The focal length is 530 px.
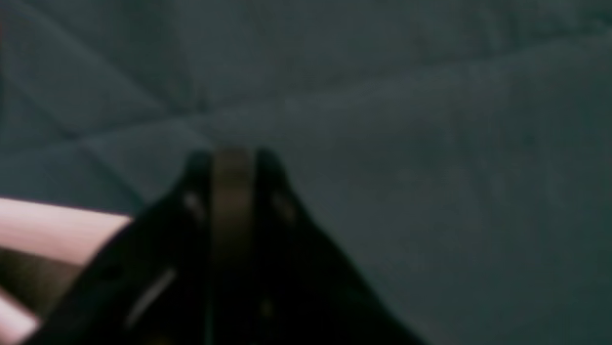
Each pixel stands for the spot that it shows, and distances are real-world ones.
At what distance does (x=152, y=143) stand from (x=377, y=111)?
0.088 m

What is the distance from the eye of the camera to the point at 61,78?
0.636ft

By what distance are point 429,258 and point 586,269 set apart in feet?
0.213

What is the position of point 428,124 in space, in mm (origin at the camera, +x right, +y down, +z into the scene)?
(46, -18, 219)

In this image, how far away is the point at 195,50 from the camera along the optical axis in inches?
8.04

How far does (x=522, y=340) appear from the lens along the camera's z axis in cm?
22.0

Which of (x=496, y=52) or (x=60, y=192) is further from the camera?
(x=496, y=52)

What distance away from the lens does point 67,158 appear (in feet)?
0.629

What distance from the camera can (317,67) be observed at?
0.213m

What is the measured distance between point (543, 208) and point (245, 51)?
13.3 cm

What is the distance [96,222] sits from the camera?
0.167 meters

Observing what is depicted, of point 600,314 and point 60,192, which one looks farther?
point 600,314

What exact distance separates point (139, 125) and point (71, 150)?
27 mm

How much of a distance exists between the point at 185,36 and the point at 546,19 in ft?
0.464

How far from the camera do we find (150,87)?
0.656ft

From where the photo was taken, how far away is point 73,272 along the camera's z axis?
18.2 cm

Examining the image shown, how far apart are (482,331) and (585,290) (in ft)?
0.149

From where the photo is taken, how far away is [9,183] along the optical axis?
18.7cm

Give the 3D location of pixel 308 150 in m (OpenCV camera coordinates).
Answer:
(0.000, -0.008, 0.209)

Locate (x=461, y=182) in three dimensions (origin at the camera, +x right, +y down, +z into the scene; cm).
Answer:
(6.0, 0.5, 22.0)

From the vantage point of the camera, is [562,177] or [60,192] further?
[562,177]
